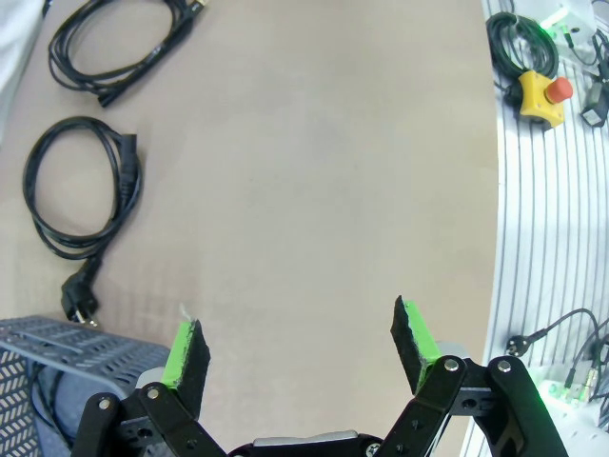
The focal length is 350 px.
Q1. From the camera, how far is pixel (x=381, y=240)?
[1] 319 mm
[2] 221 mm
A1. [1] 319 mm

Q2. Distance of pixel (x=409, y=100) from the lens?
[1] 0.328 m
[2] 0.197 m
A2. [1] 0.328 m

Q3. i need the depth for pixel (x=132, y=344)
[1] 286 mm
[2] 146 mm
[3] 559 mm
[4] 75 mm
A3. [1] 286 mm

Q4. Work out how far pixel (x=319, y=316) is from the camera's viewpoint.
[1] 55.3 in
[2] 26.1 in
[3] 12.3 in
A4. [3] 12.3 in

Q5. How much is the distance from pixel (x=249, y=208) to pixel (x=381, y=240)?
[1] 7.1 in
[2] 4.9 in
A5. [2] 4.9 in

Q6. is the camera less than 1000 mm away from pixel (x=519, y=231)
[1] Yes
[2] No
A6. [1] Yes

